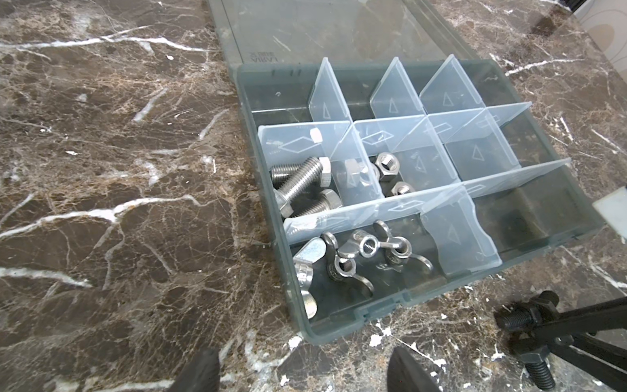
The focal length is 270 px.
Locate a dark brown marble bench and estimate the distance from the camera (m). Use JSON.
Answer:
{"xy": [85, 178], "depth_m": 0.195}

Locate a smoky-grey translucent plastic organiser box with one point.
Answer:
(341, 324)

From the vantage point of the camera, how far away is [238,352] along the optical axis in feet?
0.580

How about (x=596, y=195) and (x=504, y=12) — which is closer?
(x=596, y=195)

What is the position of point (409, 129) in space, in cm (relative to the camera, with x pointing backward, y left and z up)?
(-24.9, -8.5, 5.4)

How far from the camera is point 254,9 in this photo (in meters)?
0.323

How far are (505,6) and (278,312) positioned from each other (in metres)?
0.627

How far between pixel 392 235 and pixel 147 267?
0.198m

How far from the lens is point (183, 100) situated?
0.807 ft

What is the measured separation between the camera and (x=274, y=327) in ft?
0.624

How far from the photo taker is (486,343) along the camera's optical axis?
0.233 metres

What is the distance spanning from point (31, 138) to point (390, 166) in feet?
0.972

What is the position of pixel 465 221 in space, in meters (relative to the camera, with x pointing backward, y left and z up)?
(-0.217, -0.118, -0.019)

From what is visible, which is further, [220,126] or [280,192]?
[220,126]

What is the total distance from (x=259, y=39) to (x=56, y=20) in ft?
0.605

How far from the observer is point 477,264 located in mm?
212

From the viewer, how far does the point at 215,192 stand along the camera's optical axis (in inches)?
8.62

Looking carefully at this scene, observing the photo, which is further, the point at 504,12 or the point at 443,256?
the point at 504,12

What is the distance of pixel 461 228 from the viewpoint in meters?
0.223
